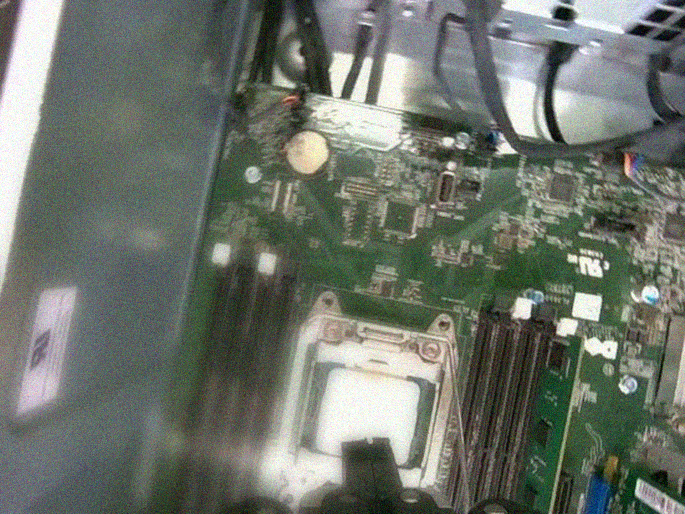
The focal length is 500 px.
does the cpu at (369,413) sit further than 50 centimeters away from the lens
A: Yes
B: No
B
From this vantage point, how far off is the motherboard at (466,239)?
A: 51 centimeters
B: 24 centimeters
B
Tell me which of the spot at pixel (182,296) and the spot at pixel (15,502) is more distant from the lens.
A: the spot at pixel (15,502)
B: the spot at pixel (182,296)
B
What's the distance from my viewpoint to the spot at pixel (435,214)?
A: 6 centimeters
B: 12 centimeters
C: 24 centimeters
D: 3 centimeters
C
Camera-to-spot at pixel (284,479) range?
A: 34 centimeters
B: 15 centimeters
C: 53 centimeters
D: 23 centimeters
D
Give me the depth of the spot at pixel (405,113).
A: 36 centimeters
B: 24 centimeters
B
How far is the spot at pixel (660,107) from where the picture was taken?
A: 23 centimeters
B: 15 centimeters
A
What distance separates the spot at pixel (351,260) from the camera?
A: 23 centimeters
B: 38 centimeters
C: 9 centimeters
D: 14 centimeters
A
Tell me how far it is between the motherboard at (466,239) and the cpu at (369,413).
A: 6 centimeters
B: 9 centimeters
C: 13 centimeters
B
